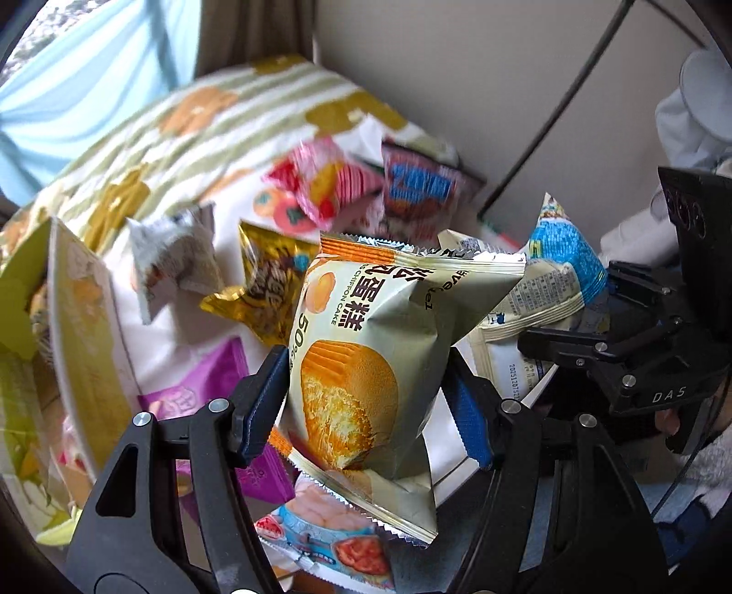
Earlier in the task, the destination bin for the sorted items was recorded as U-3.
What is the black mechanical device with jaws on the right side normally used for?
Gripping and holding objects

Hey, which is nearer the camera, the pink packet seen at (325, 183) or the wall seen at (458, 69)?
The pink packet.

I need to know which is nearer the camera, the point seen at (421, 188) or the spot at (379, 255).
The spot at (379, 255).

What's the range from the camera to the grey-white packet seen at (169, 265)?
21.6 cm.

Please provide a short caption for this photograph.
A gripper lifts a packaged cake among assorted snacks.

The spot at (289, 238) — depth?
27.6 cm.

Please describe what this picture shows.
A black gripper holds a cream-coloured chiffon cake packet in front of several colourful packets, with a second black gripper on the right and flower-patterned bedding behind.

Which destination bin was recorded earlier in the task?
Bin U-3

